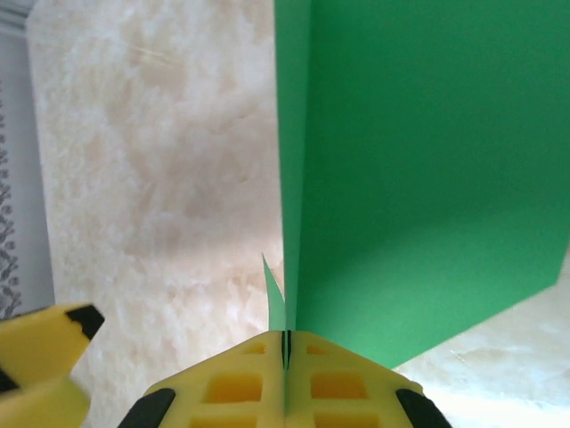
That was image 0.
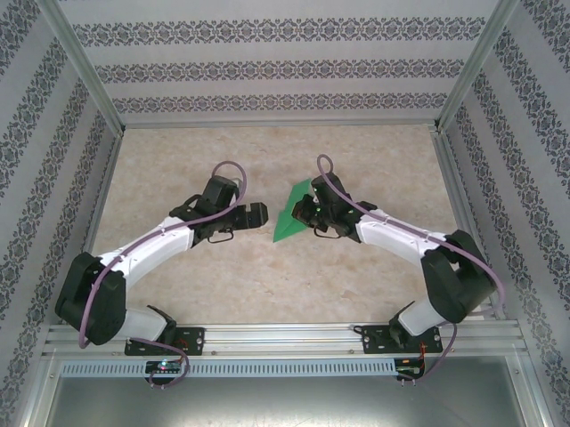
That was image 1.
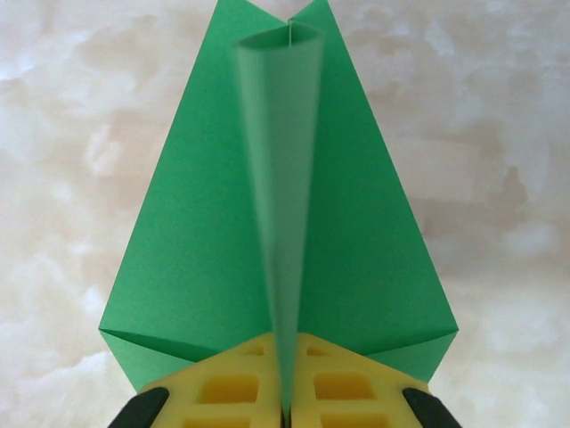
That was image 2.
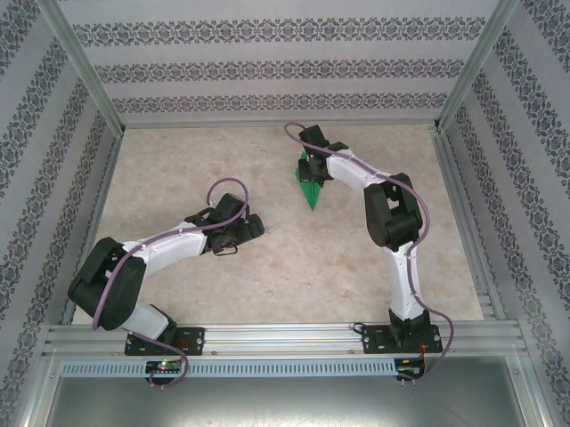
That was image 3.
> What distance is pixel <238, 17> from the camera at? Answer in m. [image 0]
0.245 metres.
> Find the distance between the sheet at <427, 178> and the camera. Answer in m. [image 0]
0.164 metres.
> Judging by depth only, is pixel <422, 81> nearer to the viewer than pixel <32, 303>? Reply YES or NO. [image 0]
YES.
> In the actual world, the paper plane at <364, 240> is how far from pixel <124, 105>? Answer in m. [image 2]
0.106 metres.
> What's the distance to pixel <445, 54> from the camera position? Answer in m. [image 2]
0.128 metres.
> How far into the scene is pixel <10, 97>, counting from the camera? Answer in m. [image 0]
0.596 metres.
